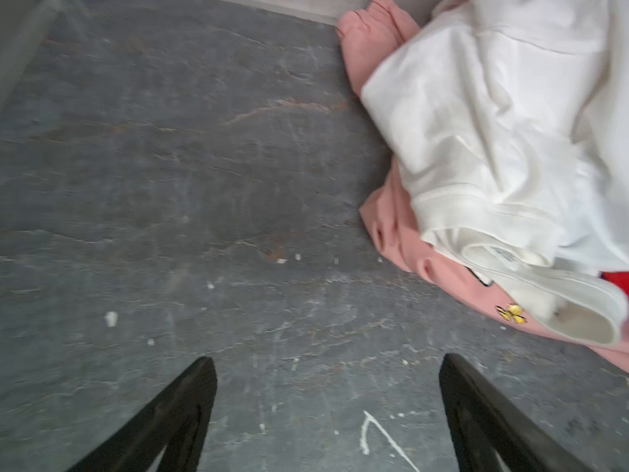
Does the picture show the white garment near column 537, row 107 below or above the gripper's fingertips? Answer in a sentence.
In the picture, the white garment near column 537, row 107 is above the gripper's fingertips.
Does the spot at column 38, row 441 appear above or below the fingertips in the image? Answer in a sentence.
In the image, the spot at column 38, row 441 is below the fingertips.
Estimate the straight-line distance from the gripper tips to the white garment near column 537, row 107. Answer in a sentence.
The fingertips are 221 millimetres from the white garment near column 537, row 107.
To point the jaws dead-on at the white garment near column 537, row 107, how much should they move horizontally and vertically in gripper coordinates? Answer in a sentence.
The alignment correction needed for the white garment near column 537, row 107 in gripper coordinates is 152 millimetres to the right and 75 millimetres up.
